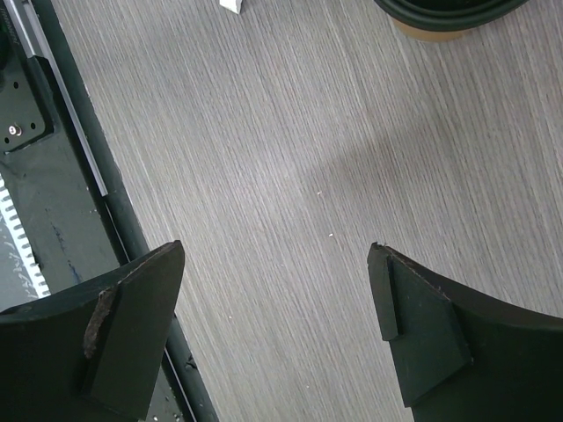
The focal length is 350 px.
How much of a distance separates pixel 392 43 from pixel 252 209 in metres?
0.161

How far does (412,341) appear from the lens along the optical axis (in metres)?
0.106

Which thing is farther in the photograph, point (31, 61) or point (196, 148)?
point (31, 61)

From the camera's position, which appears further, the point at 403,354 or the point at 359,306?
the point at 359,306

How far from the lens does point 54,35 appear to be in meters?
0.326

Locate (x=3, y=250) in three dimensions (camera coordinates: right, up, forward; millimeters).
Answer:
(-315, -44, 383)

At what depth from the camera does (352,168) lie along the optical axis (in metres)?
0.257

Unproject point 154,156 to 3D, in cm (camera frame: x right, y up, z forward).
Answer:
(-11.4, 4.8, 30.5)

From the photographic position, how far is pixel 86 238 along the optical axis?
0.344 m

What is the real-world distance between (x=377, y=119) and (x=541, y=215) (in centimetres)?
12.7

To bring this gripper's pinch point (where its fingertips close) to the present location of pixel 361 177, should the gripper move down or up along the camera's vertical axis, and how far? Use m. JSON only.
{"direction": "up", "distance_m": 0.043}

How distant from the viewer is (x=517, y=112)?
0.719 ft

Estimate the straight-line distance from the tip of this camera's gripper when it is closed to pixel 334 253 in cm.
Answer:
13.4

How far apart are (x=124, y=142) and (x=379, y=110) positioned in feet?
0.732

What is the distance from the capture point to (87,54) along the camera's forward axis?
0.995 feet

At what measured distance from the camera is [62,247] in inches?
13.99

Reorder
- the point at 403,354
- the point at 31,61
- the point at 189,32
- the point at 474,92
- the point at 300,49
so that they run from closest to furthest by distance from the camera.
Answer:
1. the point at 403,354
2. the point at 474,92
3. the point at 300,49
4. the point at 189,32
5. the point at 31,61

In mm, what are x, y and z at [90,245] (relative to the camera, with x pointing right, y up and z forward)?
(-194, -35, 345)

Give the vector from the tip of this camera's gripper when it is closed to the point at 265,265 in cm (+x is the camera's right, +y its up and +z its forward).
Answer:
(-1.2, -2.9, 14.5)

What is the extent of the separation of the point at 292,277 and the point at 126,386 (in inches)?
7.87

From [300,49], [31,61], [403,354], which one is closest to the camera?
[403,354]

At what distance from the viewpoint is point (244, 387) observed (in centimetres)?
32.8

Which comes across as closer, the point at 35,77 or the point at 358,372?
the point at 358,372

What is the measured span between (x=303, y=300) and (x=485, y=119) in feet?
0.624

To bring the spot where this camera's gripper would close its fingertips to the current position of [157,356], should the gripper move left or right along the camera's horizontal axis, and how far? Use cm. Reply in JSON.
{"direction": "left", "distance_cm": 4.1}

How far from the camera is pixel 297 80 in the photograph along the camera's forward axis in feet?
0.837

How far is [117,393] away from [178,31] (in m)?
0.269
